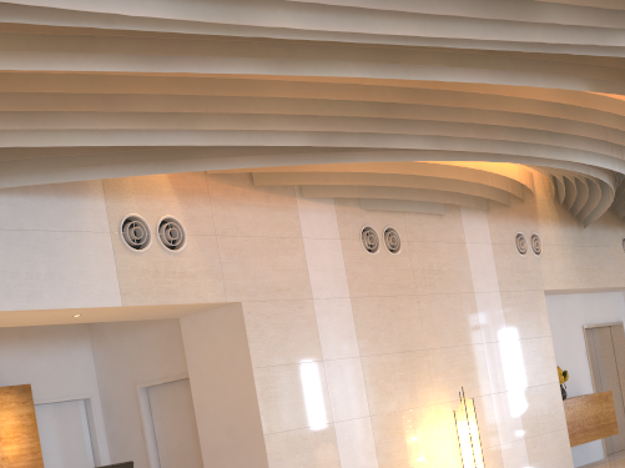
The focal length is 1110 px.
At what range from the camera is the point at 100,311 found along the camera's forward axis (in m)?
9.93

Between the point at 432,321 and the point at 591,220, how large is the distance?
13.2 ft

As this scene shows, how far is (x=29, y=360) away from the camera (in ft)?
39.7

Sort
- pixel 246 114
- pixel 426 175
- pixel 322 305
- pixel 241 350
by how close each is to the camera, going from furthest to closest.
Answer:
pixel 426 175 > pixel 322 305 > pixel 241 350 > pixel 246 114

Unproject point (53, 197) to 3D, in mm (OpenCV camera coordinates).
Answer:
(-2095, -271, 9590)

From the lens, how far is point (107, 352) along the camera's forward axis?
1250 centimetres

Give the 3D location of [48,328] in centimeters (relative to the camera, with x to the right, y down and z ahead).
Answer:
(-280, 104, 1236)

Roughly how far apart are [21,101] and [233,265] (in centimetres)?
357

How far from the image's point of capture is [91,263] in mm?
9700

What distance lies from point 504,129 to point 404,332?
3.32 meters

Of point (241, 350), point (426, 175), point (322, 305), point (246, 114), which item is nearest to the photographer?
point (246, 114)

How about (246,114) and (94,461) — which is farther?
(94,461)

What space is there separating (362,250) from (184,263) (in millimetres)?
2592

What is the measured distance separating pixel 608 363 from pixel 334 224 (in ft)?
24.4

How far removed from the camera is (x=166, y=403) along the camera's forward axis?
12.0 m

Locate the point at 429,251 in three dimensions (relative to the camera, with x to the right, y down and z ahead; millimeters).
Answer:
(1402, 201, 13331)

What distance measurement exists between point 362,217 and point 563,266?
4430 mm

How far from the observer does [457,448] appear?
506 inches

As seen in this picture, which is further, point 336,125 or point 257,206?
point 257,206

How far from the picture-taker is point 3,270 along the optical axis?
9.08 m

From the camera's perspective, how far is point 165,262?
10.3m

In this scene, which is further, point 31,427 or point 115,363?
point 115,363

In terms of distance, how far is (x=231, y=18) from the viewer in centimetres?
613
